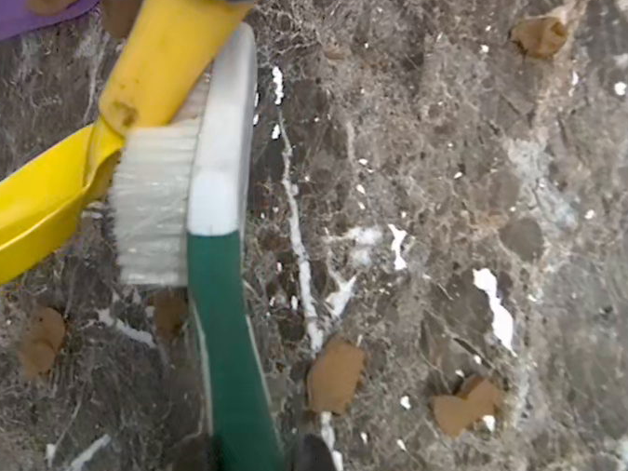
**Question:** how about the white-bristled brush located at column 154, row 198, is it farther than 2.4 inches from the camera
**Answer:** Yes.

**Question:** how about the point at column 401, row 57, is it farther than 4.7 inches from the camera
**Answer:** Yes.

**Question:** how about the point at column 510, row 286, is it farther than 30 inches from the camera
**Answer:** No.

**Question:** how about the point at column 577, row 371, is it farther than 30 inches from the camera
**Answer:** No.

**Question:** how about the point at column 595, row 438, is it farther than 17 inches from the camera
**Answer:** No.

